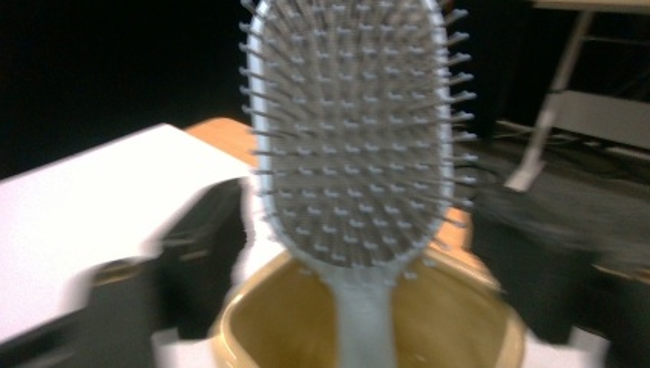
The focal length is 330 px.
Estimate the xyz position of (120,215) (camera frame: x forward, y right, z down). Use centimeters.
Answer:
(32.6, -20.1, 3.1)

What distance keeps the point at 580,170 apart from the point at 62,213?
74.01 inches

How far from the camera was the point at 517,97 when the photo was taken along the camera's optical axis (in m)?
1.667

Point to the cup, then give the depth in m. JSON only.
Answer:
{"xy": [466, 312], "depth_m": 0.124}

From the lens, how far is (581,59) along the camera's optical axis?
1252 mm

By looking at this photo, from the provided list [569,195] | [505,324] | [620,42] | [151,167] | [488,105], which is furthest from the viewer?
[488,105]

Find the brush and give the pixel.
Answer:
(353, 129)

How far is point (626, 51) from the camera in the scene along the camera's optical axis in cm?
119.4

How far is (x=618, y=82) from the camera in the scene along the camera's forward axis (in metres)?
1.254

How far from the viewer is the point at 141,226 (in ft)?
1.025

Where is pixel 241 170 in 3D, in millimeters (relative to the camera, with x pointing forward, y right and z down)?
(390, -97, -15)

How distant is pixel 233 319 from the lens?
10.4 centimetres

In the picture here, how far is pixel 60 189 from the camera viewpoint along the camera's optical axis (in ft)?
1.194

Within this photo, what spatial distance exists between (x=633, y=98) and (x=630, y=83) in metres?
0.060

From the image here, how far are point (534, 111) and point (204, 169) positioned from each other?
69.77 inches

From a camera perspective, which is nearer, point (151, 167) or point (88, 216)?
point (88, 216)

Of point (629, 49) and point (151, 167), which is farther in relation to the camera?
point (629, 49)

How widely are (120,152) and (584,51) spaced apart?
5.062ft

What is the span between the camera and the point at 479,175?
5.015 ft
